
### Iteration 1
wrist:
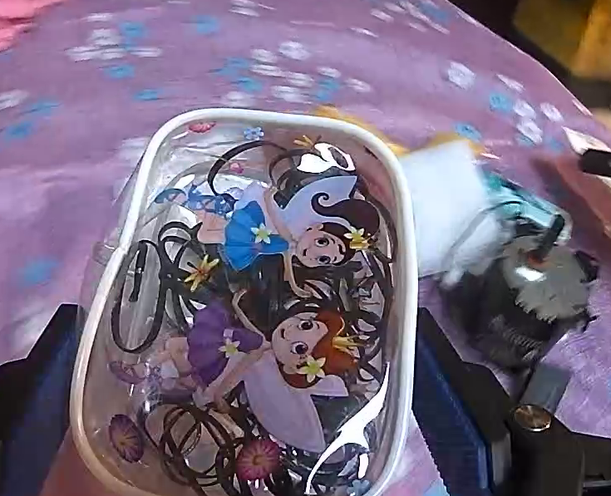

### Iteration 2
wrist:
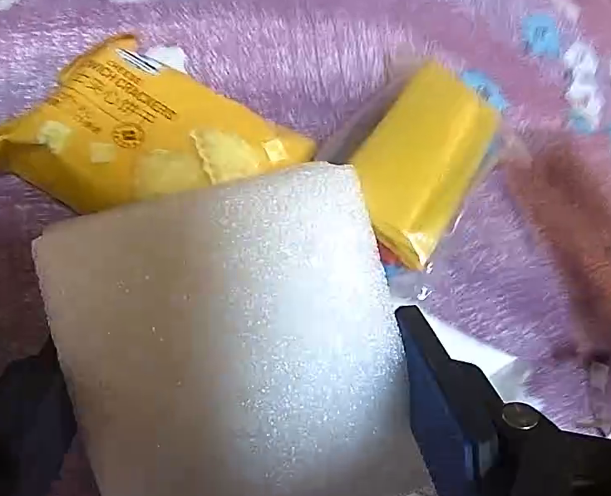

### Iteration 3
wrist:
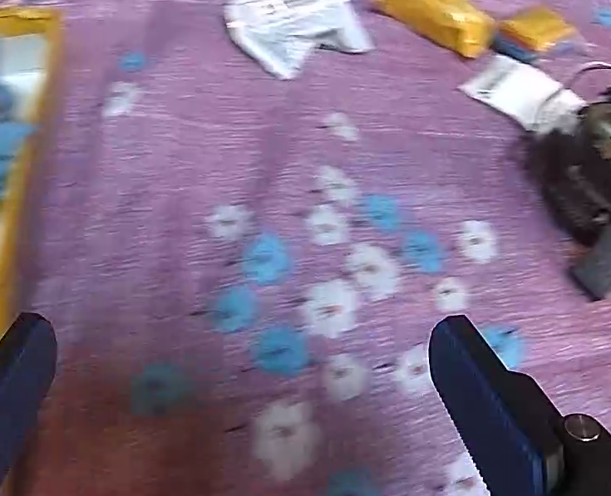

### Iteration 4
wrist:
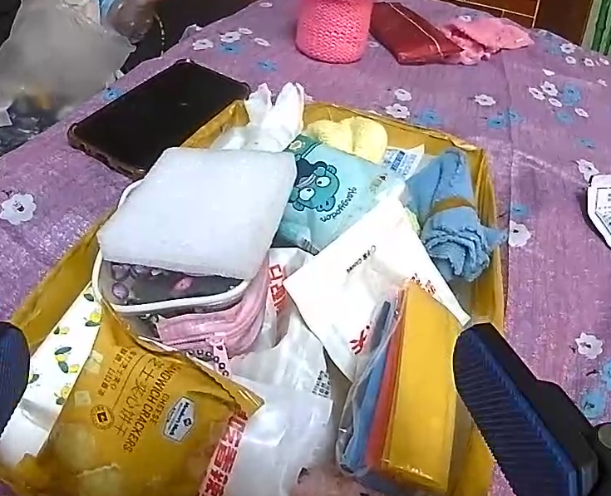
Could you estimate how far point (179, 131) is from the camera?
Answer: Around 0.356 meters.
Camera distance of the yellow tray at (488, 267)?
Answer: Roughly 0.245 meters from the viewpoint.
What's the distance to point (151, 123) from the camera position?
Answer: 0.356 meters from the camera.
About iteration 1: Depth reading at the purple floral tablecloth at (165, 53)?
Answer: Maybe 0.437 meters.
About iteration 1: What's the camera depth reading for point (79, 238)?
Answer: It's about 0.273 meters away.
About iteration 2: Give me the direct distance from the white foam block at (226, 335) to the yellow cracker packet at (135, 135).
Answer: They're about 0.056 meters apart.
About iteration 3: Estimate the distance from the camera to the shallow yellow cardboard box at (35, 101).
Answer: 0.185 meters or so.
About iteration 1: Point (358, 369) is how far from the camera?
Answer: Looks like 0.108 meters.
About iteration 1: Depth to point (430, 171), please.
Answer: Close to 0.309 meters.
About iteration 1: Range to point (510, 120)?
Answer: Approximately 0.449 meters.
